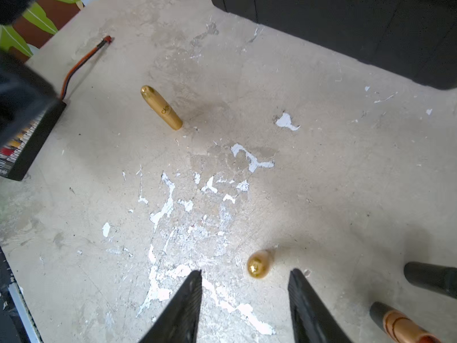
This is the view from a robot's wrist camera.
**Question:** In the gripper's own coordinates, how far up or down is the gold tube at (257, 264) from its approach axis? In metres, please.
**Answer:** 0.035 m down

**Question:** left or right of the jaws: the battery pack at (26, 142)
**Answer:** left

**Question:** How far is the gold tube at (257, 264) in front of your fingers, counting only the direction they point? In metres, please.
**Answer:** 0.037 m

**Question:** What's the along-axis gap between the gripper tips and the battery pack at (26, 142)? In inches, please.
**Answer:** 9.2 in

